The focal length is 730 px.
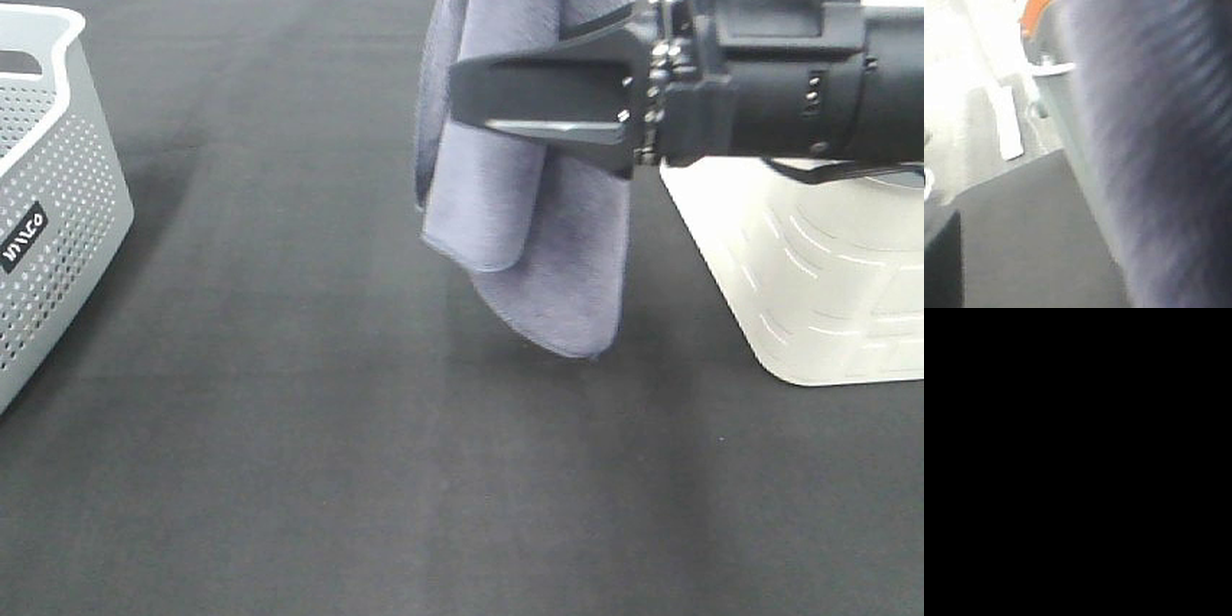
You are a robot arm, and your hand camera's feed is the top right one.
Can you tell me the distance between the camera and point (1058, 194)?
68.9 centimetres

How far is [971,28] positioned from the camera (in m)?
2.144

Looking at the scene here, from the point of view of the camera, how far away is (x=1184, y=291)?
4.23 inches

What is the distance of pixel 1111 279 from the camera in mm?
570

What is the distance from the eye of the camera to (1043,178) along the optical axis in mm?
722

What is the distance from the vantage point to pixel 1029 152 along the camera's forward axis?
6.803 feet

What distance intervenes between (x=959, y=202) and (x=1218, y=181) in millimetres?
647

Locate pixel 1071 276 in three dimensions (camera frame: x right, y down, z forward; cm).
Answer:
(-0.4, 9.5, 58.9)

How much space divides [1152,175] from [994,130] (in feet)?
7.201

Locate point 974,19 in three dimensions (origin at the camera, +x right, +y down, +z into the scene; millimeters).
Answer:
(-307, -397, 2152)

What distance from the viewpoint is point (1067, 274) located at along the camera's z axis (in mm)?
593

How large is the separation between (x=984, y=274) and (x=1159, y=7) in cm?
55.1

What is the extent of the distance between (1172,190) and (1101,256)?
49.8 cm

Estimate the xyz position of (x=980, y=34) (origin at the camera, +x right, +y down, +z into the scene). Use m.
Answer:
(-0.295, -0.360, 2.188)

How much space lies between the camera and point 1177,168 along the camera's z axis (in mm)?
104

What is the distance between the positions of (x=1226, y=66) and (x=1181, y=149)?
0.015 meters

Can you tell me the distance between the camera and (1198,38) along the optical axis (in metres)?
0.103
